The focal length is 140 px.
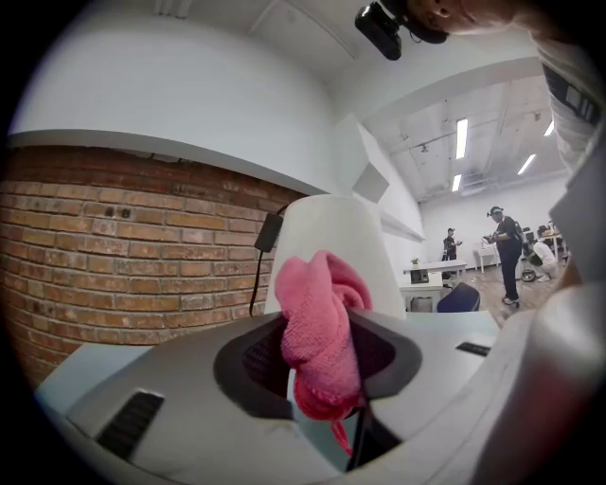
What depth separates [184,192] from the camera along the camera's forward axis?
1.366ft

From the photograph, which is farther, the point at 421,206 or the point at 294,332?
the point at 421,206

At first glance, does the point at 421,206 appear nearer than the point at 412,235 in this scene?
No

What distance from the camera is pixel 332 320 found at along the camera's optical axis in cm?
7.3

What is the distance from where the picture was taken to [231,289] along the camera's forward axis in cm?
49.1

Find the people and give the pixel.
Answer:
[507, 251]

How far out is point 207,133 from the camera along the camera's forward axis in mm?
376

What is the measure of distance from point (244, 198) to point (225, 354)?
0.649 metres

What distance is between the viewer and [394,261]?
1796 millimetres

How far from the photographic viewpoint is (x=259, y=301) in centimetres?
55.7

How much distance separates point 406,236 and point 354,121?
251.3 cm

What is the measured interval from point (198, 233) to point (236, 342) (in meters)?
0.551

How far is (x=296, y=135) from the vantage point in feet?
2.299

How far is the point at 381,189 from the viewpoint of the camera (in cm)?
103.9

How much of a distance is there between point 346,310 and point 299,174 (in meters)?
0.684

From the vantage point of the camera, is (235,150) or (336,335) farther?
(235,150)

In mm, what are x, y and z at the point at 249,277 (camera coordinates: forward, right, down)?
(551, -256, 159)

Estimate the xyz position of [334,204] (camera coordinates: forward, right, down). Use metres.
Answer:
(0.149, 0.025, -0.037)
